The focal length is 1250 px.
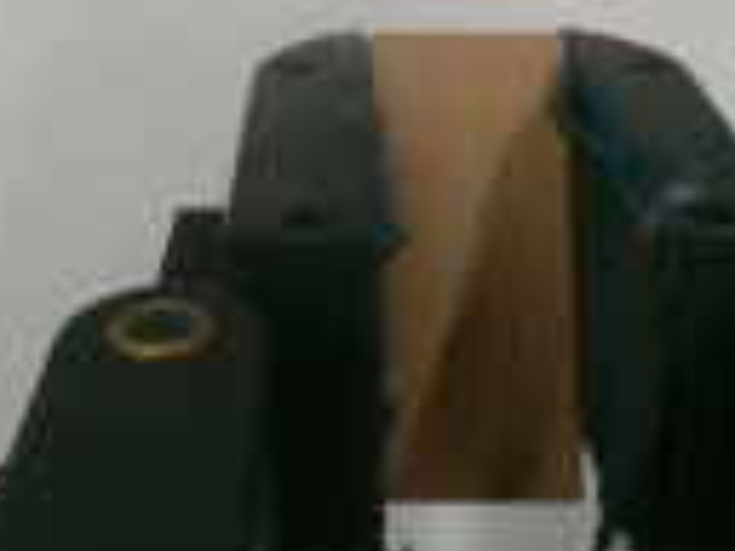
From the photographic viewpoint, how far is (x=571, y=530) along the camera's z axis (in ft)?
0.467

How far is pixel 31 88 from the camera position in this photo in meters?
0.156

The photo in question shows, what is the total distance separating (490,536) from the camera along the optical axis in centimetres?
14.2

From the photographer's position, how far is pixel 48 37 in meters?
0.158

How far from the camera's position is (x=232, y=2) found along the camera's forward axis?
158 millimetres

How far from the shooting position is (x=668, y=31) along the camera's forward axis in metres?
0.156

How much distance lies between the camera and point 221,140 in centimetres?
15.4

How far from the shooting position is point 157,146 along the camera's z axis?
0.505ft
